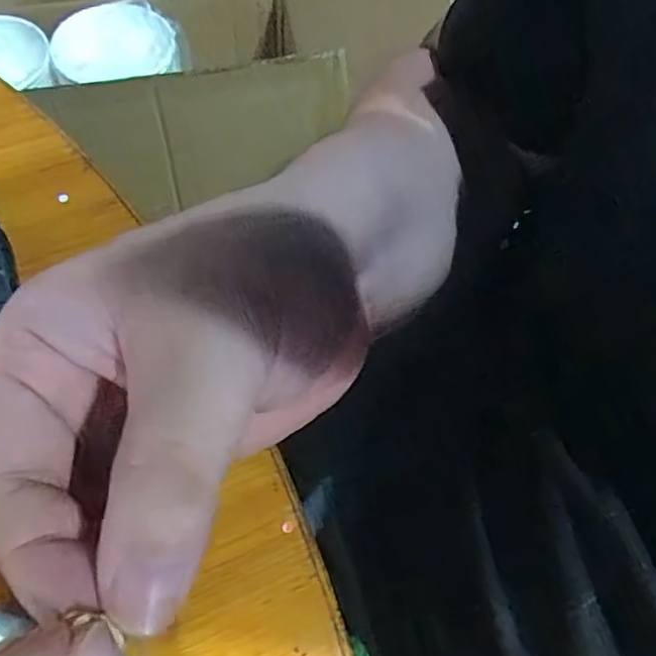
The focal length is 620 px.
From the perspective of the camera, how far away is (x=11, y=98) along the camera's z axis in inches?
14.32

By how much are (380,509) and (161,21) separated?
802 millimetres

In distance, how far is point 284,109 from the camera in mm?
544

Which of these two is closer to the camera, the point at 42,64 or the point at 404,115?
the point at 404,115

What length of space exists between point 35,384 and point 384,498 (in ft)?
0.644

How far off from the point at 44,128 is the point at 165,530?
0.312 meters

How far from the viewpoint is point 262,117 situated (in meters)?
0.542

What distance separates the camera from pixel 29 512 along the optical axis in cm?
13.3

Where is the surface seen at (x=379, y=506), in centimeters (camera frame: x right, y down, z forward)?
(2.5, 8.6, 29.9)

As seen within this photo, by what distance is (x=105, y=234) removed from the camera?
330 millimetres

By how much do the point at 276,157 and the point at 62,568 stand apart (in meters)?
0.503

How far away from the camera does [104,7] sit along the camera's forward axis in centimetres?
81.2

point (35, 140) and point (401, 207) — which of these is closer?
point (401, 207)

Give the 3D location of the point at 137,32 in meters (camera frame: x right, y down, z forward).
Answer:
(-0.260, -0.402, 0.841)

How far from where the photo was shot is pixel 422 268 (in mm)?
244

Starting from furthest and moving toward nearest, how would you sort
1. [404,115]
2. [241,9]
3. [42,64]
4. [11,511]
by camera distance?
[241,9] > [42,64] > [404,115] > [11,511]

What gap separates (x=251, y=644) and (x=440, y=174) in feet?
0.687

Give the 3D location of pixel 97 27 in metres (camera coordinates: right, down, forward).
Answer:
(-0.307, -0.399, 0.819)

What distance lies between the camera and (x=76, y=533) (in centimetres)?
13.4

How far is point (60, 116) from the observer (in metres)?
0.504

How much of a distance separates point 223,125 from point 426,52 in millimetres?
233

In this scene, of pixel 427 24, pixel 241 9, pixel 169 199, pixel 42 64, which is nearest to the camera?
pixel 169 199

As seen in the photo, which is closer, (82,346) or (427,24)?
(82,346)
